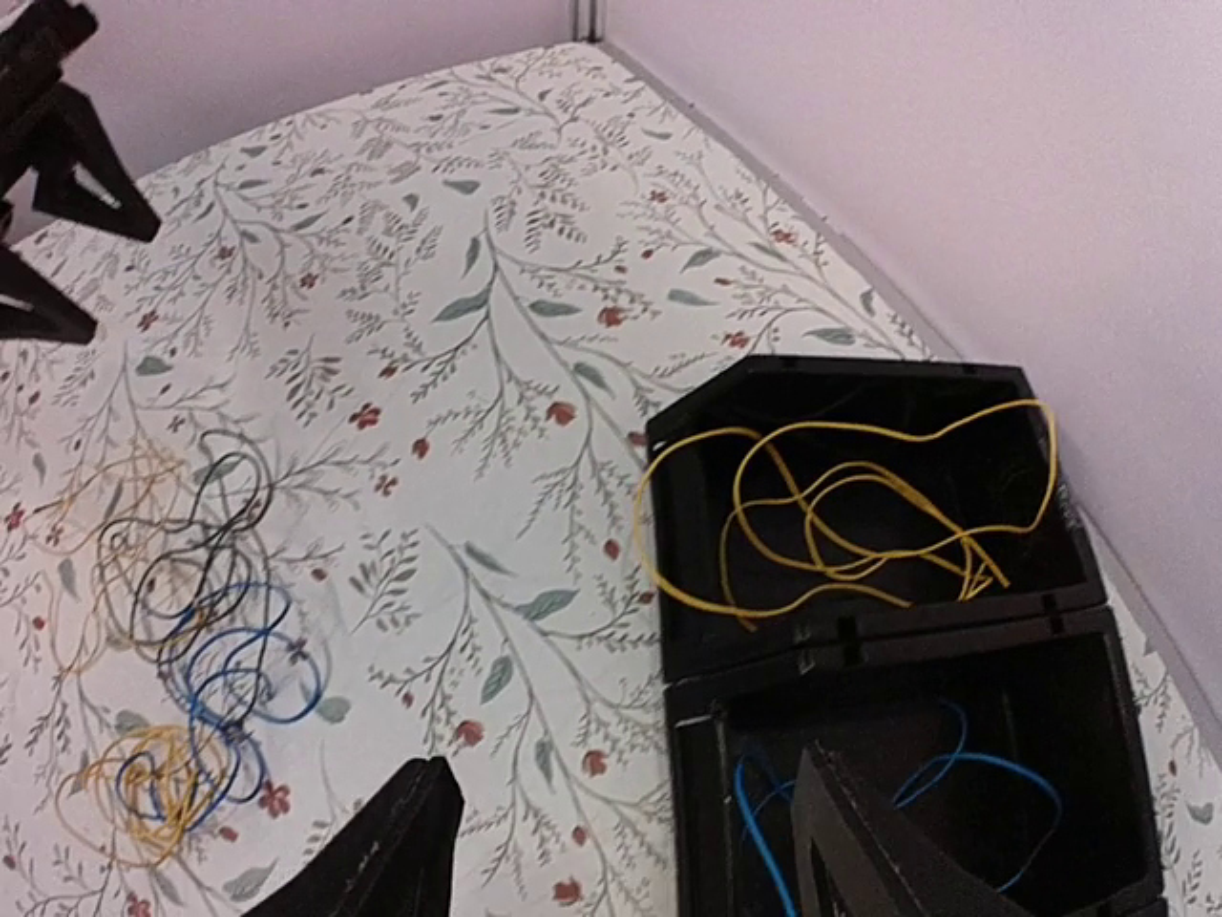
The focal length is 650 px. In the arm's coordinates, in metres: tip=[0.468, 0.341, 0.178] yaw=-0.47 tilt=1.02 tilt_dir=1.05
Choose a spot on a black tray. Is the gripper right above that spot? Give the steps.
Black tray: pixel (986, 472)
Going straight down, the gripper lands at: (591, 814)
Gap right in the picture: about 0.192 m
Gap up in the picture: about 0.138 m
Picture right, in the arm's axes = (cos(yaw), sin(yaw)) = (cos(-0.47), sin(-0.47)) = (0.892, -0.453)
Picture up, in the arm's axes = (-sin(yaw), cos(yaw)) = (0.453, 0.892)
Move = gap right * picture right + gap up * picture up = 0.192 * (0.892, -0.453) + 0.138 * (0.453, 0.892) = (0.234, 0.036) m
New position = tip + move = (0.468, 0.341) + (0.234, 0.036) = (0.702, 0.377) m
Length of the move = sqrt(0.234^2 + 0.036^2) = 0.237 m
Lined up (within 0.02 m)? 0.237 >= 0.02, so no
